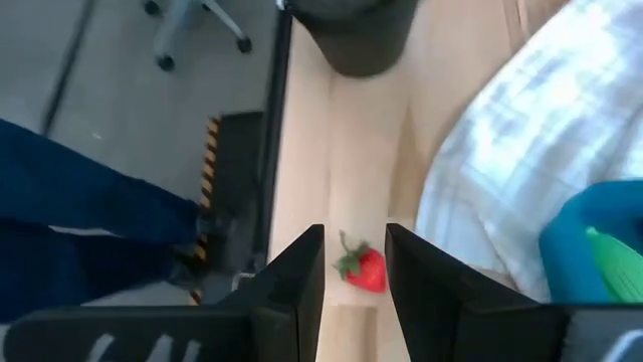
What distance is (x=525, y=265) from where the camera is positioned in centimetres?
23.2

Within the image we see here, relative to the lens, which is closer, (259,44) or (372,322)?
(372,322)

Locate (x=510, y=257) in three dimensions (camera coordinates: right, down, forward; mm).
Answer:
(133, 55, 236)

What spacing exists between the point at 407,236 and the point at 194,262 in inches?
45.49

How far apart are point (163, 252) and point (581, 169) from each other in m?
1.071

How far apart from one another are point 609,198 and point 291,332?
0.201 meters

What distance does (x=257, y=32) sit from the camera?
1466 millimetres

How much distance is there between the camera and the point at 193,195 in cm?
125.8

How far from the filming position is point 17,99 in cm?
165.4

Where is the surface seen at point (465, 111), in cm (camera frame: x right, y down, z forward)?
(12.0, -6.2, 28.6)

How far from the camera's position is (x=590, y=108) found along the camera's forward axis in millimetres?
264

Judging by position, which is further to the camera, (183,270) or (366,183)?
(183,270)

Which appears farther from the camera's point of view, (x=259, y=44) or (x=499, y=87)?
(x=259, y=44)

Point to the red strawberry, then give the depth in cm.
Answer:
(366, 266), 24.0 cm

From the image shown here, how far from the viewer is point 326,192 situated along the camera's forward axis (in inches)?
11.48

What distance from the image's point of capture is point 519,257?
9.23 inches

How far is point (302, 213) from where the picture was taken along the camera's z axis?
0.289 metres

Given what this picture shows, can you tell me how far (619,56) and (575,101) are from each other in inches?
2.18
